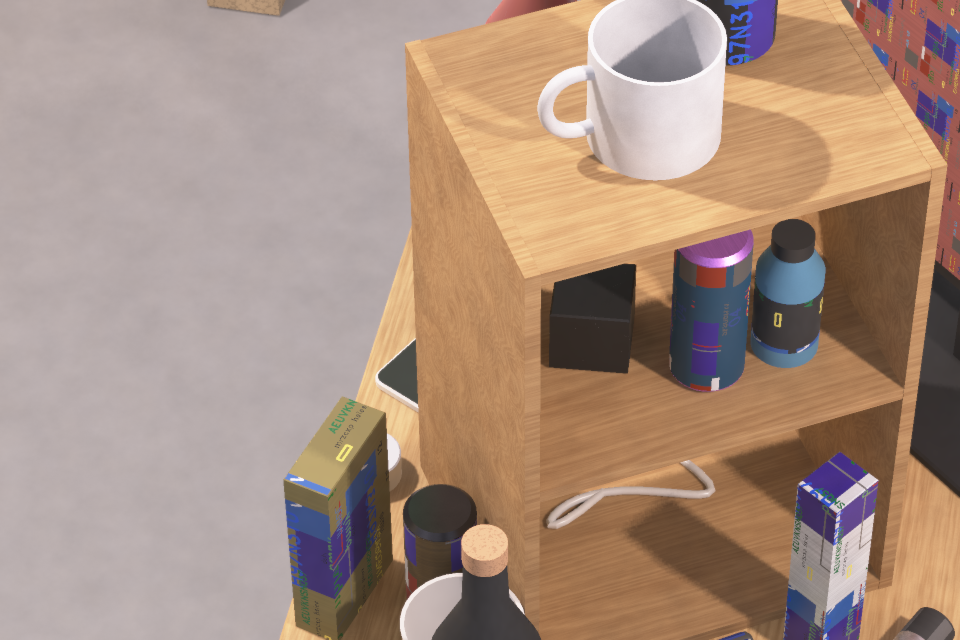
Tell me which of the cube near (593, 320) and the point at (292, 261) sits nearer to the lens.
The cube near (593, 320).

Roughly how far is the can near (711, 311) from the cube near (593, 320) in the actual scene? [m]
0.1 meters.

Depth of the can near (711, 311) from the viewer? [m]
2.2 meters.

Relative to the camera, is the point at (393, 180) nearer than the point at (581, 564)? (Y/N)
N.

